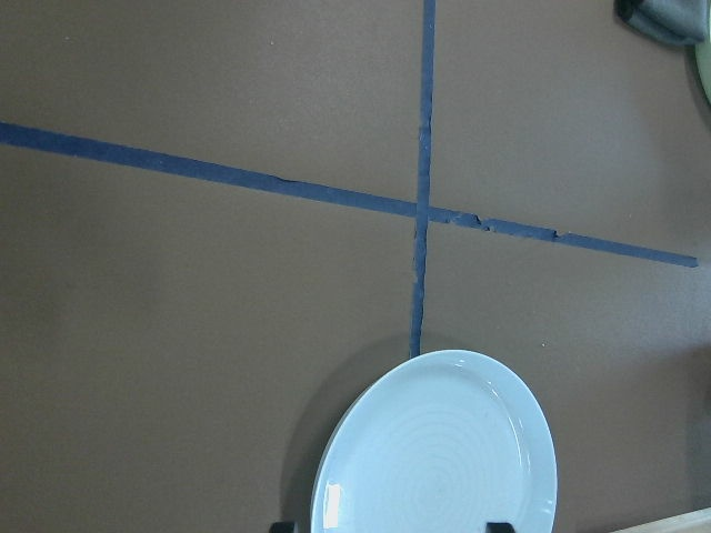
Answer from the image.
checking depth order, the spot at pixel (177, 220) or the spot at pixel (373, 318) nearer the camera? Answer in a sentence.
The spot at pixel (177, 220) sits closer.
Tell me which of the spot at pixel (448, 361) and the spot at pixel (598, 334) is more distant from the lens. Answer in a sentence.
The spot at pixel (598, 334) is further.
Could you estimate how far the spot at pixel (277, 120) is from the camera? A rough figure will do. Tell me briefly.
Roughly 299 mm.
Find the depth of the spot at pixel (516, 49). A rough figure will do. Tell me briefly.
About 392 mm.
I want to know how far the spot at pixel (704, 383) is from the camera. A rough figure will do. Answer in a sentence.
That's 486 mm.
